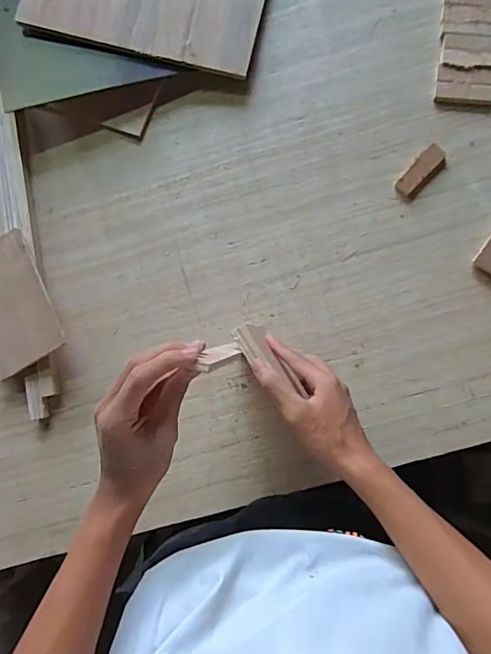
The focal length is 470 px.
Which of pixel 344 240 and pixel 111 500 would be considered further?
pixel 344 240

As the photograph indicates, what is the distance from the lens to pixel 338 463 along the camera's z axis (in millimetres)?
429

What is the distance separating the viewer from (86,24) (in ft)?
1.87

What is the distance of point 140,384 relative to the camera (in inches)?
14.37

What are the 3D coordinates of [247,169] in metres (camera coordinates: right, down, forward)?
(0.002, -0.195, 0.590)

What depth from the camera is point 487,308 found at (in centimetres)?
56.7

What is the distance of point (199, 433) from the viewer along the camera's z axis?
566 millimetres

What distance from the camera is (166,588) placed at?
0.39m

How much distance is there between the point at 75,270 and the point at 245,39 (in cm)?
35.8

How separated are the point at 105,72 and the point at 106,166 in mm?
109

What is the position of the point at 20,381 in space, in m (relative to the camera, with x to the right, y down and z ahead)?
(-0.277, 0.067, 0.566)

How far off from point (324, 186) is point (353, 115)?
0.325ft

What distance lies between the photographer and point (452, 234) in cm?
58.0

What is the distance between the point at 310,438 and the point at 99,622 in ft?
0.76

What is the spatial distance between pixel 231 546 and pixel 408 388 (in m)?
0.28

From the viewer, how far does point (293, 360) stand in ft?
1.63

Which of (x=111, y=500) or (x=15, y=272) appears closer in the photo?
(x=111, y=500)

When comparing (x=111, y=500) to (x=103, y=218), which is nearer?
(x=111, y=500)

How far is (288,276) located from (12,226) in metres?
0.35

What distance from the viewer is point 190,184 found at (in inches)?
23.38

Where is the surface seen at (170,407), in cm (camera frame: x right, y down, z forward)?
(-6.3, 6.7, 39.0)
